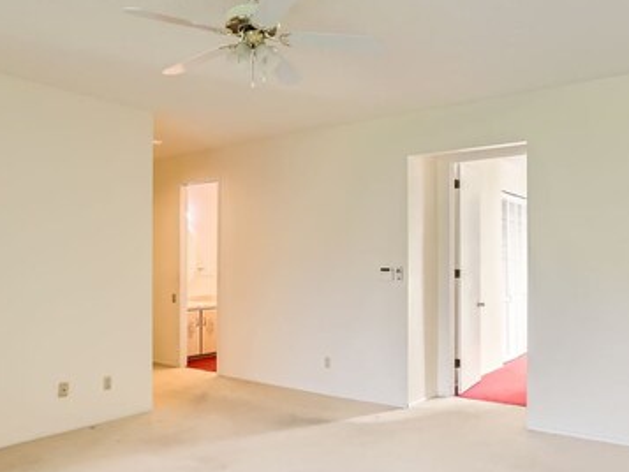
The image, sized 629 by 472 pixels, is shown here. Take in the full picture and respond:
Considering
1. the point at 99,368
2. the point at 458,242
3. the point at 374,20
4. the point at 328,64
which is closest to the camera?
the point at 374,20

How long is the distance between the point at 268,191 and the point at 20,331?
8.75 ft

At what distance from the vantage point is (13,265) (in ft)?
13.1

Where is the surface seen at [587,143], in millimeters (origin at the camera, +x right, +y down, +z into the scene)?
(1907, -639, 4054)

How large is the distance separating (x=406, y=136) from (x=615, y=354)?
2.35m

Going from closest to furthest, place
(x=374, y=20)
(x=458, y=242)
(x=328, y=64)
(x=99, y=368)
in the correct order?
1. (x=374, y=20)
2. (x=328, y=64)
3. (x=99, y=368)
4. (x=458, y=242)

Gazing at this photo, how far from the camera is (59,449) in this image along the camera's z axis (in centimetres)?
377

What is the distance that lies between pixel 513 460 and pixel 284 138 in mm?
3562

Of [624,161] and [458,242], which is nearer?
[624,161]

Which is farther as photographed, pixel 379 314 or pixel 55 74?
pixel 379 314

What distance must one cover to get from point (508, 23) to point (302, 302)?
3218mm

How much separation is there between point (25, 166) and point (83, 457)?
2.03 meters

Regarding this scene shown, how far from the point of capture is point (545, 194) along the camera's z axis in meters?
4.21

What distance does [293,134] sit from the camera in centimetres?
564

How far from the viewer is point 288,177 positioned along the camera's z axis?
5675 mm

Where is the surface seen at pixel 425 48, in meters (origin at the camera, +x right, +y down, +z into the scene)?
(0.65, -1.09, 3.44)

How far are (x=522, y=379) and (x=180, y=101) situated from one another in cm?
432

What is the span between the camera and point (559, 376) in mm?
4098

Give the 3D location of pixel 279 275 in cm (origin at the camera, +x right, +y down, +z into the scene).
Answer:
(-35, 40, 571)

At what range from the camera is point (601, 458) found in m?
3.57

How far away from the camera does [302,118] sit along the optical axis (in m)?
5.11

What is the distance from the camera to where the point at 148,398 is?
4763 mm
